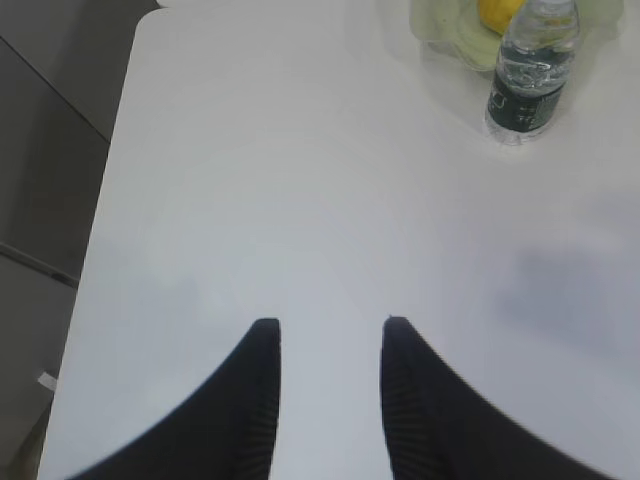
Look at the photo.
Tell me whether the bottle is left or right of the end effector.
right
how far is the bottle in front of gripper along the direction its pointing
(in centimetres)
30.6 cm
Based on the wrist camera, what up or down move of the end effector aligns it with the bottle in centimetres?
up: 6.8 cm
